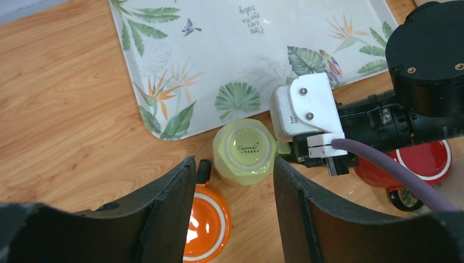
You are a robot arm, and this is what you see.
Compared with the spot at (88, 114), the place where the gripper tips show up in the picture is lower.
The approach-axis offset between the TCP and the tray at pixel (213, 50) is 26.4 cm.
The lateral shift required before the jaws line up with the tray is 3.6 cm to the left.
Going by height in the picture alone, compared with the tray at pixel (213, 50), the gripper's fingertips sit lower.
